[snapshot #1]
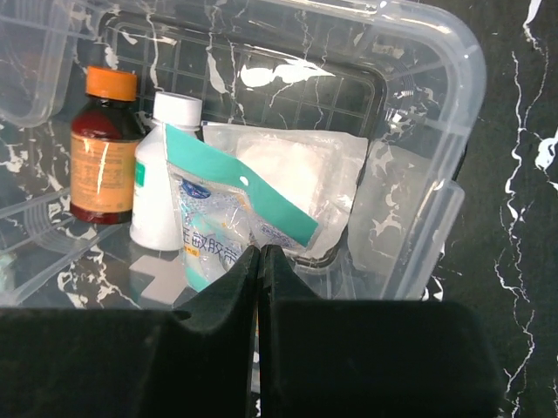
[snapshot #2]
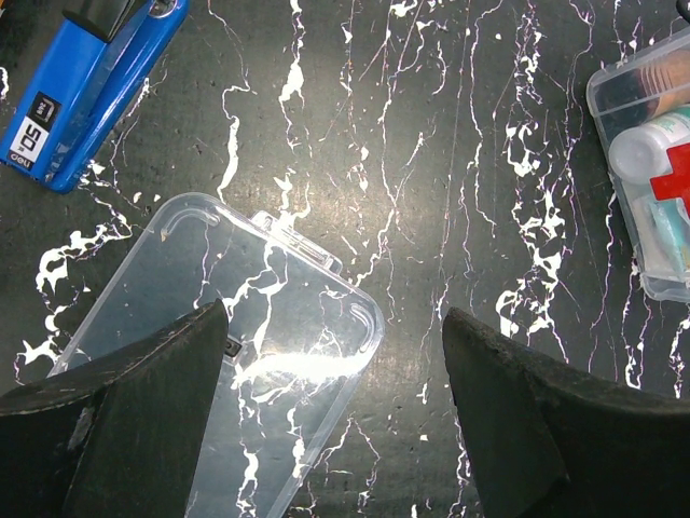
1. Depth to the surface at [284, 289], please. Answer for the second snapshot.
around 11.4 in
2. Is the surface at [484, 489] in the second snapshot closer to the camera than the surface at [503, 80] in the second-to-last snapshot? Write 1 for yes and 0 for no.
1
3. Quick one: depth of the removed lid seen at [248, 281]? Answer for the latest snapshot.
around 11.2 in
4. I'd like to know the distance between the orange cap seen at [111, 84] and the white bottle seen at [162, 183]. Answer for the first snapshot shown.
around 2.6 in
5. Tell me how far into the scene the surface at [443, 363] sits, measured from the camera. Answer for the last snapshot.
around 12.8 in
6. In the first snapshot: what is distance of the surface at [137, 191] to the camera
around 8.6 in
